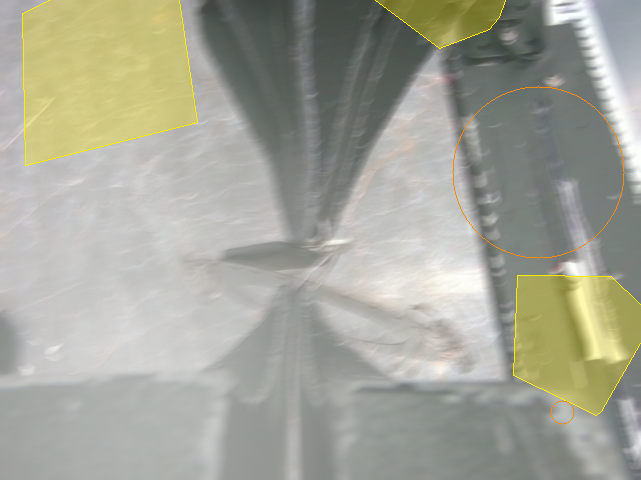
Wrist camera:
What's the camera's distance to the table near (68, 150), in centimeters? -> 38.0
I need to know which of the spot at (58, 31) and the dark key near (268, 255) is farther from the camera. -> spot at (58, 31)
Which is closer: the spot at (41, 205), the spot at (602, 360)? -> spot at (602, 360)
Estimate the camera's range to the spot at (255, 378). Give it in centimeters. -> 7.6
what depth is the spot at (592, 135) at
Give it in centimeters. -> 35.3
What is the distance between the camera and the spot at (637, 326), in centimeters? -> 30.3
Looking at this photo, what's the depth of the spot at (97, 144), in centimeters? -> 38.0
